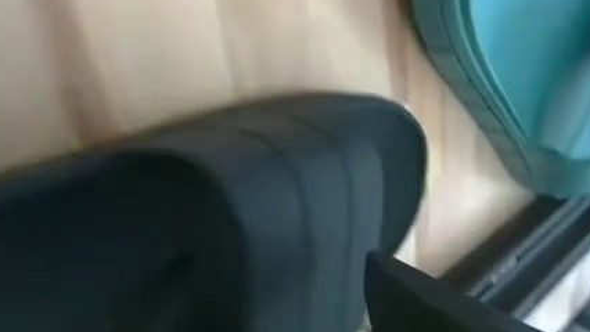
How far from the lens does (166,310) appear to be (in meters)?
0.072

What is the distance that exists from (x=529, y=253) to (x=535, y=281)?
28mm

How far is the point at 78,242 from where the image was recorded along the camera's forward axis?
11.6cm

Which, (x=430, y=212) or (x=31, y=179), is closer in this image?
(x=31, y=179)

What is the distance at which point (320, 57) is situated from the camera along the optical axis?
180 millimetres

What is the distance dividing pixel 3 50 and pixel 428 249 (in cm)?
23.6

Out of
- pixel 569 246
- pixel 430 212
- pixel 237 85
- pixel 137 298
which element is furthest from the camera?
pixel 569 246

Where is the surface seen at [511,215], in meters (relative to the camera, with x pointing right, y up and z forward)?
(0.152, -0.035, 0.334)

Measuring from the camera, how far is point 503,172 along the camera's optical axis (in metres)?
0.308

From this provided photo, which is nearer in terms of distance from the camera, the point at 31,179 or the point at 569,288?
the point at 31,179

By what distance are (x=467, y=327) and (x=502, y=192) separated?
27.2 centimetres

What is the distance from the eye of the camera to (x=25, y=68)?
11.2 centimetres

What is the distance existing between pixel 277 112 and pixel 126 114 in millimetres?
48

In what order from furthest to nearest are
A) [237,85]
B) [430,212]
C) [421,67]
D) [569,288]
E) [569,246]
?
[569,288], [569,246], [430,212], [421,67], [237,85]

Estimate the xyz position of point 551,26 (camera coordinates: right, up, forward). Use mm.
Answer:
(125, 68, 238)

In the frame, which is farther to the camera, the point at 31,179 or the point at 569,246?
the point at 569,246

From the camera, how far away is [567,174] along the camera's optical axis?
0.265m

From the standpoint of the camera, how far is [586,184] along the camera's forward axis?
0.272 m

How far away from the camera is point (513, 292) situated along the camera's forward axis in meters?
0.309

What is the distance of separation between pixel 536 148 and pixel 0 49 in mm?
249

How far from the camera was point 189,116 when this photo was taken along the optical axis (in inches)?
5.80

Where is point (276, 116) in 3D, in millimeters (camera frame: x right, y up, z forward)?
(-6, 15, 144)
